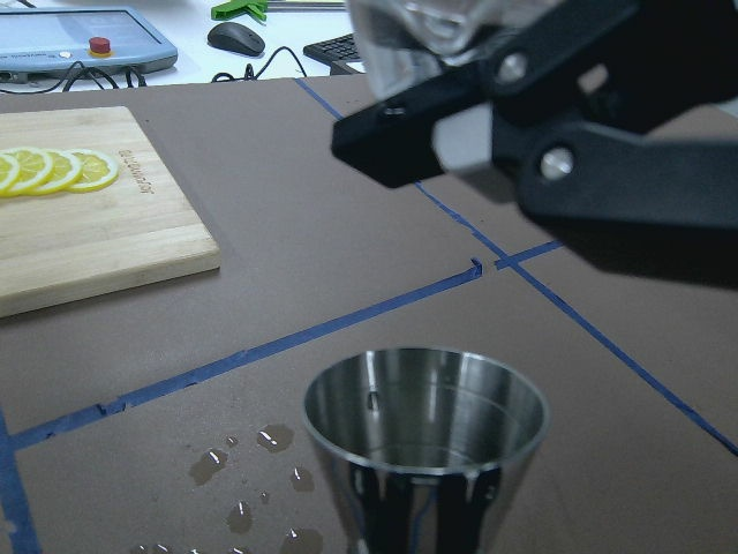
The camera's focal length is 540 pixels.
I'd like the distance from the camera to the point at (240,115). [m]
0.593 metres

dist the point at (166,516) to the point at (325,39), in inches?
43.0 inches

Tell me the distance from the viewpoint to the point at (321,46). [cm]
107.3 centimetres

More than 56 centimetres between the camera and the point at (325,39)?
yes

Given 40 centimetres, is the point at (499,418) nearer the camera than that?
yes

